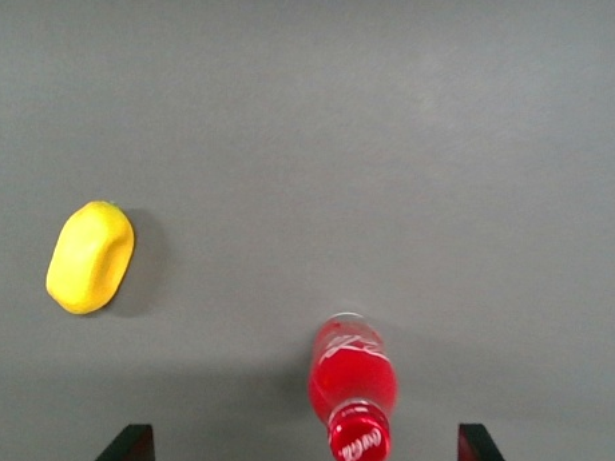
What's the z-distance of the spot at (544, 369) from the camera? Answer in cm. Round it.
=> 39 cm
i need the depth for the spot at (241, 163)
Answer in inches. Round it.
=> 15 in
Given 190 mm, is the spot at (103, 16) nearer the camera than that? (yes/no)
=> No
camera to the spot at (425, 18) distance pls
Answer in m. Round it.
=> 0.39 m
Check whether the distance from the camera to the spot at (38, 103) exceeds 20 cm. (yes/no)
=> Yes
